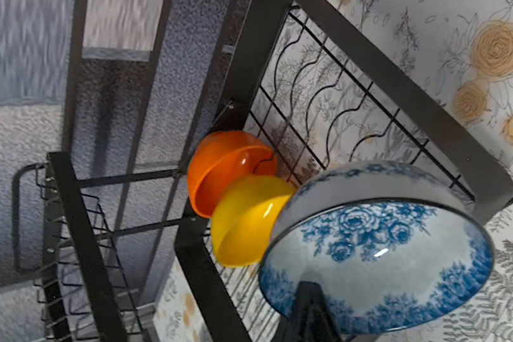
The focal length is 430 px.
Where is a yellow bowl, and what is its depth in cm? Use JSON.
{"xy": [258, 194], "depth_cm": 42.4}
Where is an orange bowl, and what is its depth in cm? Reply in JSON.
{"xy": [228, 157], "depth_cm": 47.4}
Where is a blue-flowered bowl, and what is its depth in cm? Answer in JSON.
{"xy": [393, 250], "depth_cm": 26.7}
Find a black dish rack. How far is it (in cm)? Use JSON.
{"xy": [317, 93], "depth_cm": 42.5}
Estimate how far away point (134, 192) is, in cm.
70.1
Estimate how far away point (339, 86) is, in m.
0.44
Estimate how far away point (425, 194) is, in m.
0.20
